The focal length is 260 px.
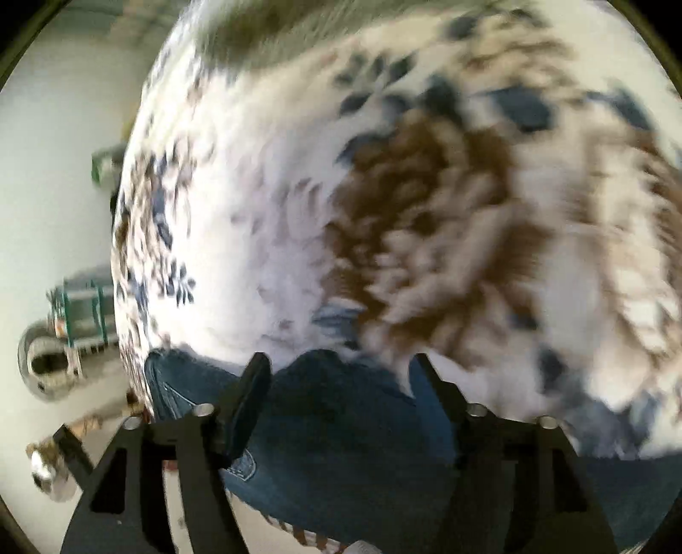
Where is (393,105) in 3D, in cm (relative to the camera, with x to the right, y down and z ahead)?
(3.6, -11.9, 14.2)

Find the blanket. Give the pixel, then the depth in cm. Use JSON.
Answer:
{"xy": [384, 212], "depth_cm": 15.9}

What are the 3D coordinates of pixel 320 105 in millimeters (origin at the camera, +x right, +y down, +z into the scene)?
(-14, -137, 168)

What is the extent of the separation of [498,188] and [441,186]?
0.113 feet

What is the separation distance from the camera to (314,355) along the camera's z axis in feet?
0.643

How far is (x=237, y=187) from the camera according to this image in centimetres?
22.1

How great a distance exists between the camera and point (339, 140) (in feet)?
0.551

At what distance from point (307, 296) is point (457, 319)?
0.108 metres

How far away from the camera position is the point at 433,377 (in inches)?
3.63

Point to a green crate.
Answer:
(86, 307)

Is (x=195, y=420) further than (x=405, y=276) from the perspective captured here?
No

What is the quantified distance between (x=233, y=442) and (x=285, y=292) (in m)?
0.150

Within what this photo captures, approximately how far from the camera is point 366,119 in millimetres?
154

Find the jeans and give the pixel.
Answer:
(342,426)

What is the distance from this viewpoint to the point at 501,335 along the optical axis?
5.18 inches

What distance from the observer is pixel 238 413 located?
7.4 centimetres

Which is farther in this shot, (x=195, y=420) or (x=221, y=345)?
(x=221, y=345)

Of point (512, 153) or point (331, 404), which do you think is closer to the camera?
point (512, 153)

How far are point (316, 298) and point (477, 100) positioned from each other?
178 mm

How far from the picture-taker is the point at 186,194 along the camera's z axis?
0.872 feet
